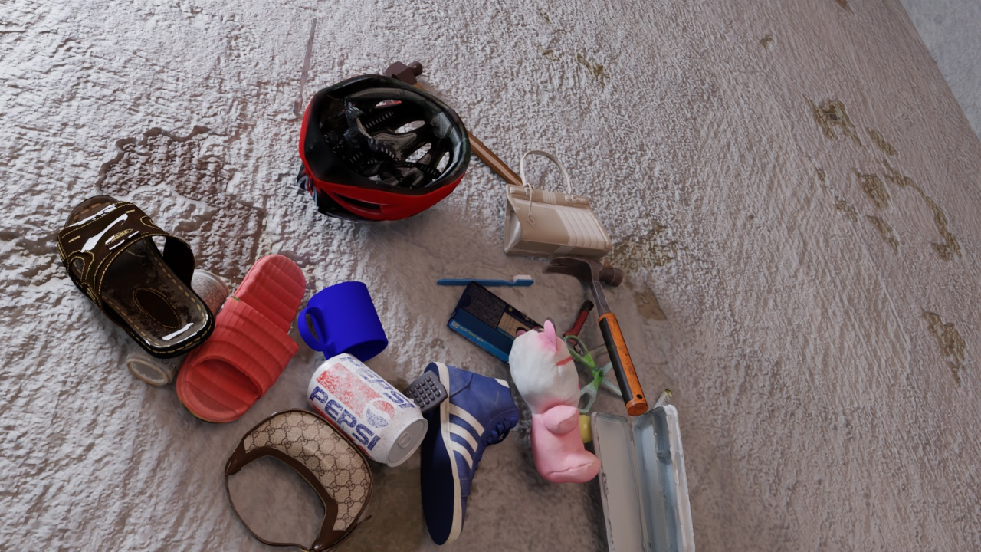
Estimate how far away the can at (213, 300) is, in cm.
81.0
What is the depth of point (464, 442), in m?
0.840
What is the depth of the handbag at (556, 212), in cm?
119.0
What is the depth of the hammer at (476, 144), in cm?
121.1
